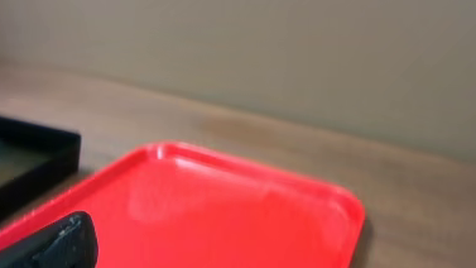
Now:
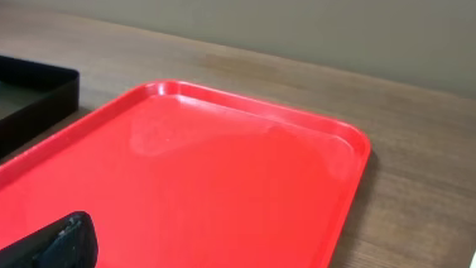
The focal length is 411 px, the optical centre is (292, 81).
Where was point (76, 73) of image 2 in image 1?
[77, 137]
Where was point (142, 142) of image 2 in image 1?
[139, 207]
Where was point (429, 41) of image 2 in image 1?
[422, 106]
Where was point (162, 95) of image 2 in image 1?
[160, 158]
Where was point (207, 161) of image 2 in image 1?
[204, 227]
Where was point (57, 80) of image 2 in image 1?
[59, 143]
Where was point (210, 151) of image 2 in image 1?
[206, 217]
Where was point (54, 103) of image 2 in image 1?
[55, 165]
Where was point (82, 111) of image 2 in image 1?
[81, 174]
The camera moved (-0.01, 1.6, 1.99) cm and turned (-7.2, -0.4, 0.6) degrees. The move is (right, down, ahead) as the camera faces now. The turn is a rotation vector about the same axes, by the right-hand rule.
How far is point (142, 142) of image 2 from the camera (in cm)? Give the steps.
In image 1: (139, 207)
Lens distortion: small
Corrected for the turn = (139, 207) rotated by (7.2, 0.4, -0.6) degrees = (148, 154)
Shift in y = 154 - 142 = 12 px
Pixels from centre = 154 - 81 = 73 px
Depth = (focal length · move down - pixels from centre · move ahead) / shift = (411 · 1.6 - 73 · 1.99) / 12 = (657.6 - 145.27) / 12 = 512.33 / 12 = 42.7 cm
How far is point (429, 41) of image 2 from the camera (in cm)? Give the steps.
In image 1: (422, 106)
Lens distortion: small
Corrected for the turn = (422, 106) rotated by (7.2, 0.4, -0.6) degrees = (425, 53)
Shift in y = 53 - 41 = 12 px
Pixels from centre = 53 - 81 = -28 px
Depth = (focal length · move down - pixels from centre · move ahead) / shift = (411 · 1.6 - (-28) · 1.99) / 12 = (657.6 - (-55.72)) / 12 = 713.32 / 12 = 59.4 cm
